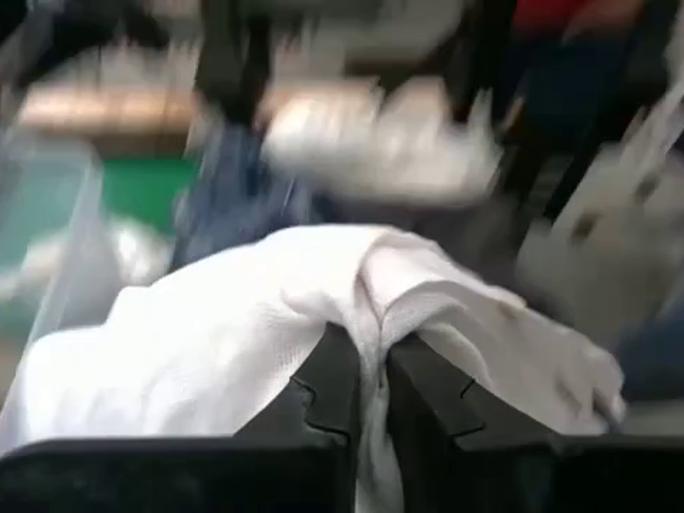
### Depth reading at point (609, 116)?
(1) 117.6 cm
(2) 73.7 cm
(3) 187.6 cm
2

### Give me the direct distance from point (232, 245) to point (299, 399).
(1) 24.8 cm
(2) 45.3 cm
2

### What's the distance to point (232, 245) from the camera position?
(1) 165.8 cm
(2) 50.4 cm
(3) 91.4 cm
2

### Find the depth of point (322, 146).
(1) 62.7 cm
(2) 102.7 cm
1

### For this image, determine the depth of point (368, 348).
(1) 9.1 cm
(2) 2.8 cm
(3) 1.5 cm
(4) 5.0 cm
1

